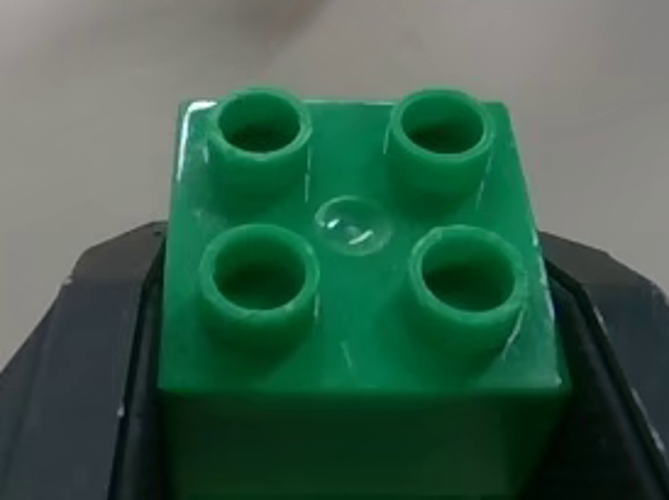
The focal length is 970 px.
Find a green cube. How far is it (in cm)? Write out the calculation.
Position in the image: (360, 352)
Endpoints: (164, 323), (546, 293)
Span in the image = sqrt((546 - 164)^2 + (323 - 293)^2) = 383 px
Real span ≈ 2.9 cm
Distance from the camera = focal length * real span / span in the image = 970 * 2.9 / 383 = 7.3 cm
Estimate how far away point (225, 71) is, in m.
0.145
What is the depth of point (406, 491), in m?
0.081
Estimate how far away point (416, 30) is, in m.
0.150
